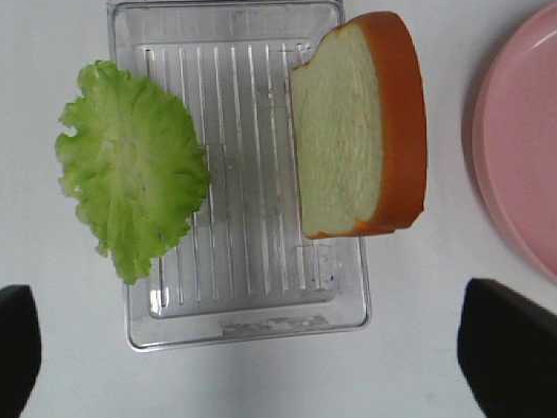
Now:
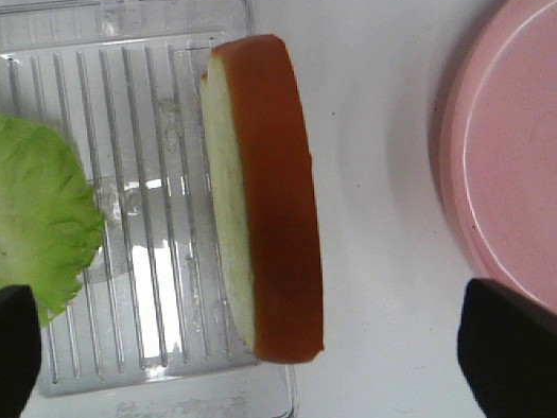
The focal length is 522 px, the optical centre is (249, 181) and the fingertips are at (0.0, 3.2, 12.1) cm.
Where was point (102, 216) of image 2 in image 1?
[208, 173]
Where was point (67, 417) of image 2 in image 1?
[178, 327]
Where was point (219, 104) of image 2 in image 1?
[347, 55]
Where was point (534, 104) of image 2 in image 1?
[542, 107]
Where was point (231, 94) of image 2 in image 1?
[368, 41]
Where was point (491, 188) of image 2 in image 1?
[510, 169]
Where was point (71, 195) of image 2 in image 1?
[189, 153]
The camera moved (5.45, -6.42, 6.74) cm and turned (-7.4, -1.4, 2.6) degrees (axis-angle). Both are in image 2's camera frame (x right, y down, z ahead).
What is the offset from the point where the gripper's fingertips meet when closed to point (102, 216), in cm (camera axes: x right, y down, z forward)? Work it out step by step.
In image 1: (208, 173)
Lens distortion: small
With the camera's turn undone = (208, 173) rotated by (7.4, 1.4, -2.6) degrees = (219, 107)
Parallax in x = 219 − 102 = 117 px
Pixels from centre = 219 − 249 = -30 px
Depth = (focal length × move right − pixels from centre × move ahead) ÷ parallax = (522 × 5.45 − (-30) × 6.74) ÷ 117 = (2844.9 − (-202.2)) ÷ 117 = 3047.1 ÷ 117 = 26.0 cm
Right of the camera = (x − centre x) × depth ÷ focal length = (102 − 249) × 26.0 ÷ 522 = -7.3 cm
Down from the camera = (y − centre y) × depth ÷ focal length = (216 − 181) × 26.0 ÷ 522 = 1.7 cm
From the fingertips = (right, down, depth) − fingertips = (-7.3, 1.7, 26.0) − (0.0, 3.2, 12.1) = (-7.3, -1.5, 13.9) cm
Between the fingers? no
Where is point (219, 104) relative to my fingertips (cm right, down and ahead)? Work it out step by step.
In image 1: (347, 55)
Lens distortion: small
With the camera's turn undone = (347, 55) rotated by (7.4, 1.4, -2.6) degrees = (357, -25)
Parallax in x = 357 − 219 = 138 px
Pixels from centre = 357 − 249 = 108 px
Depth = (focal length × move right − pixels from centre × move ahead) ÷ parallax = (522 × 5.45 − 108 × 6.74) ÷ 138 = (2844.9 − 727.92) ÷ 138 = 2116.98 ÷ 138 = 15.3 cm
Right of the camera = (x − centre x) × depth ÷ focal length = (219 − 249) × 15.3 ÷ 522 = -0.9 cm
Down from the camera = (y − centre y) × depth ÷ focal length = (104 − 181) × 15.3 ÷ 522 = -2.3 cm
From the fingertips = (right, down, depth) − fingertips = (-0.9, -2.3, 15.3) − (0.0, 3.2, 12.1) = (-0.9, -5.5, 3.2) cm
Between the fingers? no
